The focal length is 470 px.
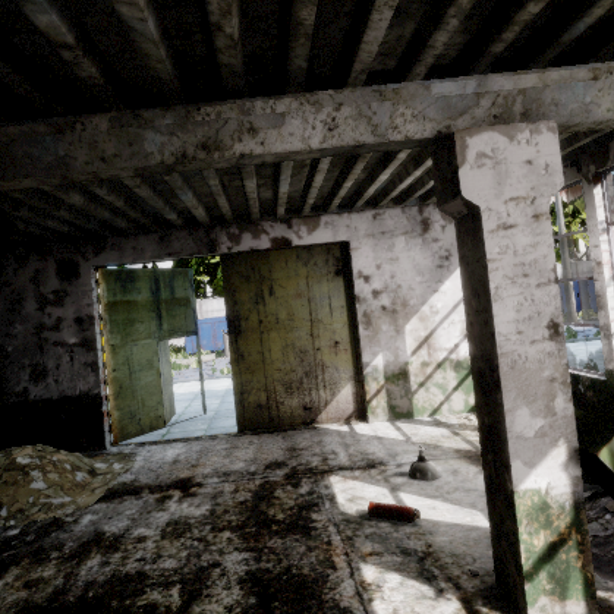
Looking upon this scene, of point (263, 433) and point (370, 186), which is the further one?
point (263, 433)

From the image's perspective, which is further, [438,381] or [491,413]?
[438,381]

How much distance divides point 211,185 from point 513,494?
5222 millimetres

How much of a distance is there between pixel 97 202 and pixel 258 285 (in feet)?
12.8

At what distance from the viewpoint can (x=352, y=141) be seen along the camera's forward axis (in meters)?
3.89

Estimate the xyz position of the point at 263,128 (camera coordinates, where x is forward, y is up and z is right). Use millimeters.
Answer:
(3767, 1464, -370)

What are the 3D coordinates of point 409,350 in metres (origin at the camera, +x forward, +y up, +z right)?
(10.18, -0.92, 2.13)

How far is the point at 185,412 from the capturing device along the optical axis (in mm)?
13186

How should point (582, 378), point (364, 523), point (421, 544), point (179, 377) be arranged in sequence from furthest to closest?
point (179, 377) → point (582, 378) → point (364, 523) → point (421, 544)

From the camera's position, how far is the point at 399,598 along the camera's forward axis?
4.31 m

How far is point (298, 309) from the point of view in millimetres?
10275

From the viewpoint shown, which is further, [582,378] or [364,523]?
[582,378]

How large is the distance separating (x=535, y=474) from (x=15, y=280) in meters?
9.93

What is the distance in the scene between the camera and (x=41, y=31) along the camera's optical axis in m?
2.70

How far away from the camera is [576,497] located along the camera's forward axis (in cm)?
393

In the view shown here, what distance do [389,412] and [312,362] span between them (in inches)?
74.6

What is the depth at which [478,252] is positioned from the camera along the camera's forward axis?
3.99 m

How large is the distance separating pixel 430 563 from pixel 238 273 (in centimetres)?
682

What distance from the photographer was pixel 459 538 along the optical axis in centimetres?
526

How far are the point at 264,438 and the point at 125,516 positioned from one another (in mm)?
3601

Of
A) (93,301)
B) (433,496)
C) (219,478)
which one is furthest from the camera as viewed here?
(93,301)

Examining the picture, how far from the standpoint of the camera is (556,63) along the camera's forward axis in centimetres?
437

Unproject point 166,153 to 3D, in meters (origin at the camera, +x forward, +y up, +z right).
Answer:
(3.75, 1.27, -1.17)
